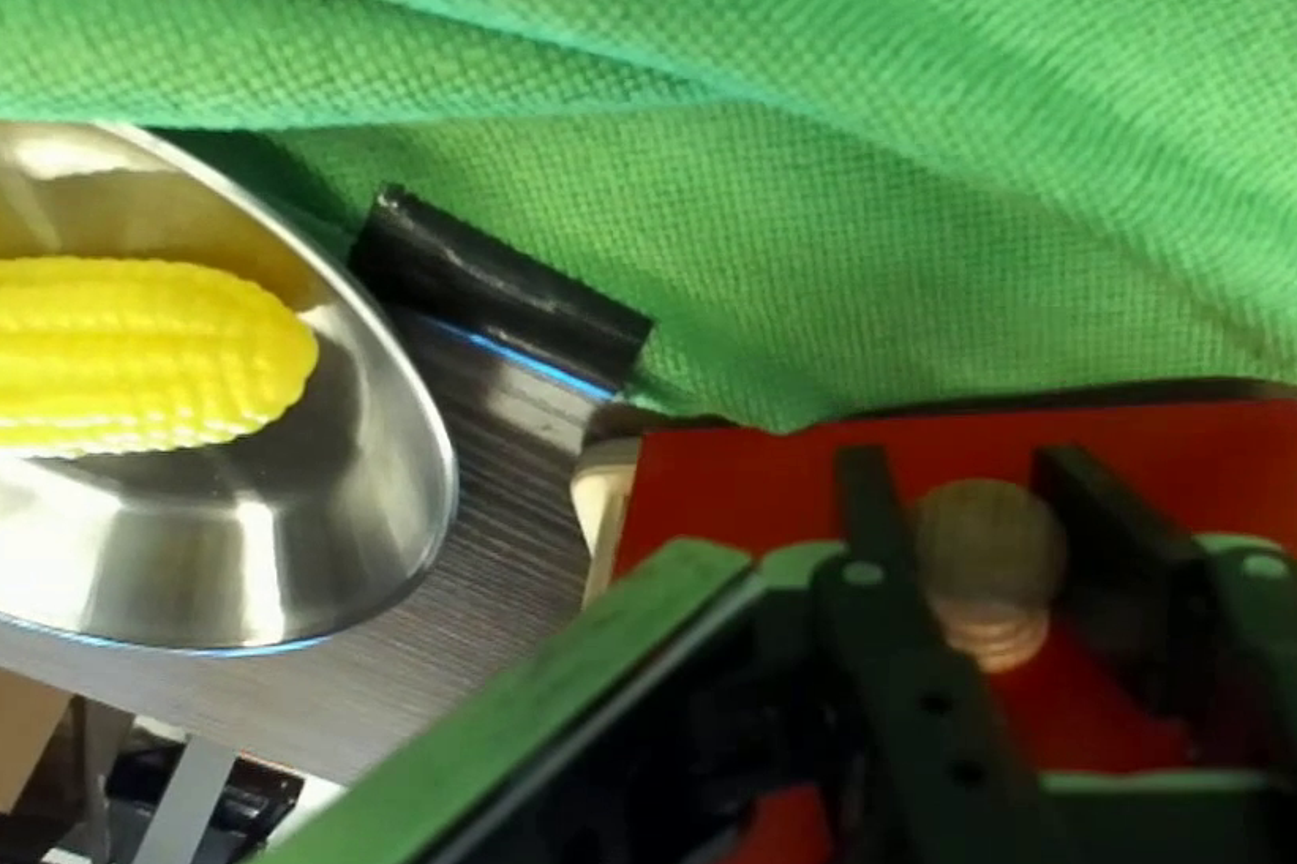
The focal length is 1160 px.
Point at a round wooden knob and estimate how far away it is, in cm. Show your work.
Pixel: (989, 544)
Endpoints: (980, 478), (1007, 671)
Apparent size = √((1007 - 980)² + (671 - 478)²) = 195 px
True size ≈ 2.8 cm
Distance from the camera = focal length × true size / apparent size = 1160 × 2.8 / 195 = 16.7 cm
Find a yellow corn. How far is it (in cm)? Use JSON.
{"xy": [46, 354], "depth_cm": 18.1}
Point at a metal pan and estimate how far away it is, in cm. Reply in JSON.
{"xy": [394, 523], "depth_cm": 22.2}
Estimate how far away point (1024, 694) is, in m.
0.164
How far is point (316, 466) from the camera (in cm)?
22.7
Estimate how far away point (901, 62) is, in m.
0.156
